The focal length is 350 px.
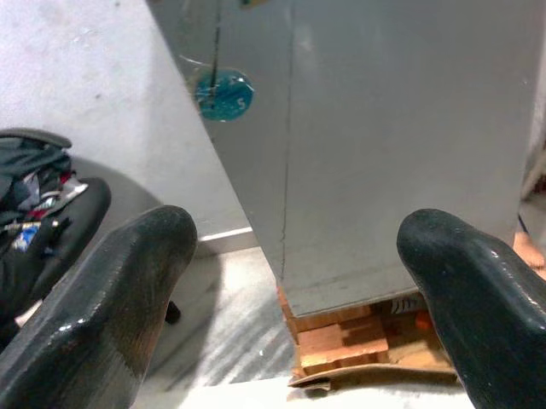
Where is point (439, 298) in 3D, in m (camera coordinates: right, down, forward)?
(0.039, 0.022, 0.082)

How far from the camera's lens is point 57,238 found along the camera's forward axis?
0.826 metres

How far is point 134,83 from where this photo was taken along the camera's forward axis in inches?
36.73

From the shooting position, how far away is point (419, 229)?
92mm

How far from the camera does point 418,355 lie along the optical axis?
0.829 m

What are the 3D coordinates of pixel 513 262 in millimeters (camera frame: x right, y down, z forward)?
(45, 11, 65)

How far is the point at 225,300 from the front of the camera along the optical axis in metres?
1.141

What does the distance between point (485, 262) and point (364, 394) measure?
874 mm

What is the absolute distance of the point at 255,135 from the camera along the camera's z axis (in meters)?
0.481

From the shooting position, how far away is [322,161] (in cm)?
51.5

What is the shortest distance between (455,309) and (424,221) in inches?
0.96

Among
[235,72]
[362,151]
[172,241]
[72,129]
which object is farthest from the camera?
[72,129]

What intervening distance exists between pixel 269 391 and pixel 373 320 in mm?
317

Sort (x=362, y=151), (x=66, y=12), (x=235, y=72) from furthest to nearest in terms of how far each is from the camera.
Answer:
(x=66, y=12) > (x=362, y=151) > (x=235, y=72)

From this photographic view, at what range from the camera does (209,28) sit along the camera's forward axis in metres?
0.396

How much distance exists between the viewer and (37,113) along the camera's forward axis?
98.6 cm

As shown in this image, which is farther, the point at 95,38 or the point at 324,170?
the point at 95,38

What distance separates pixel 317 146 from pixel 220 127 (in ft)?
0.462

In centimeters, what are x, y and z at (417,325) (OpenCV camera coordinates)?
(36.3, 30.9, 88.0)

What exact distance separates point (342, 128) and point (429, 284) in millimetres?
422

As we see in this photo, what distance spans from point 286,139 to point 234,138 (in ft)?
0.240

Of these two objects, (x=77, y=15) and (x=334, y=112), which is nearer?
(x=334, y=112)
